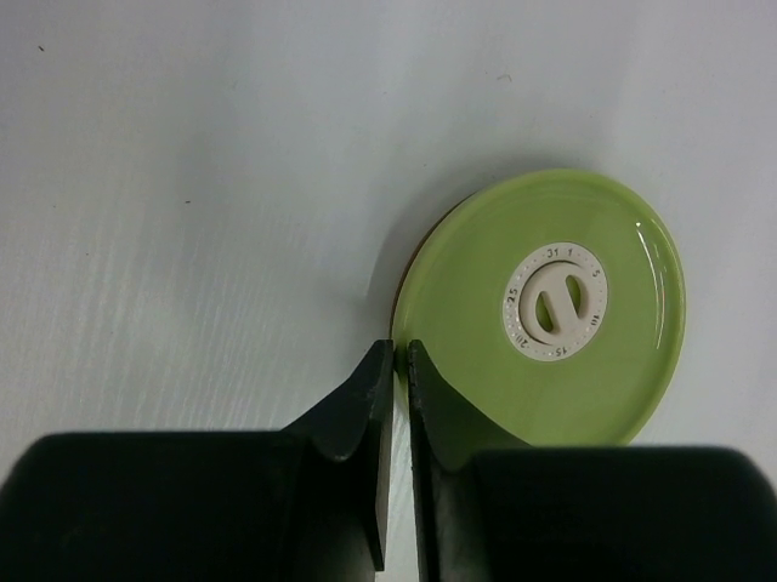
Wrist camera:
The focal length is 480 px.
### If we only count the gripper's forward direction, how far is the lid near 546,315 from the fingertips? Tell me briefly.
1.8cm or so.

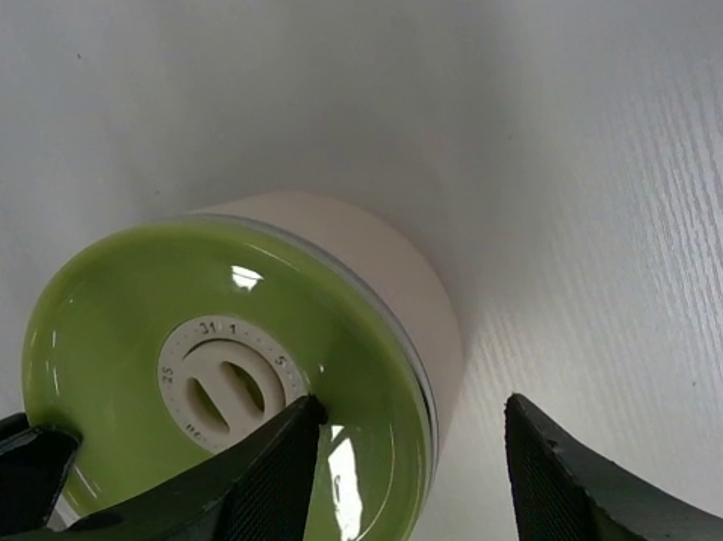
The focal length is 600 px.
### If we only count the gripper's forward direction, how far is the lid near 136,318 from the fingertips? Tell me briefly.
1.7cm or so.

